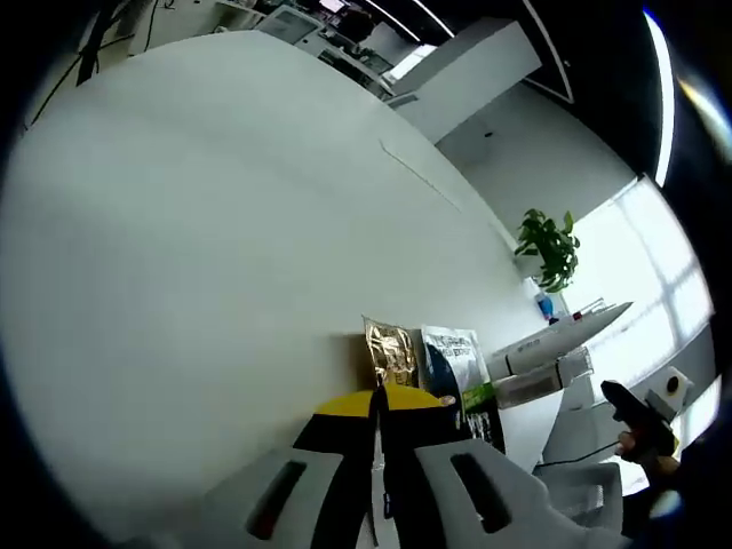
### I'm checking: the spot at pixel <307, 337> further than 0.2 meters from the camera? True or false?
false

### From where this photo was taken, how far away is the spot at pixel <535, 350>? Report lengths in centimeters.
It's roughly 19.6 centimeters from the lens.

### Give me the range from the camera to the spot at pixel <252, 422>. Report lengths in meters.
Somewhere near 0.081 meters.

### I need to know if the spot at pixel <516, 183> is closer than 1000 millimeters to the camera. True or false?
false

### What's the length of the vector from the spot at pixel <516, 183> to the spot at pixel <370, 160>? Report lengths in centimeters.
I get 288.3 centimeters.

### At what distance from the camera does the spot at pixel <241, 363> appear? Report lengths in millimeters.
Its depth is about 93 millimeters.

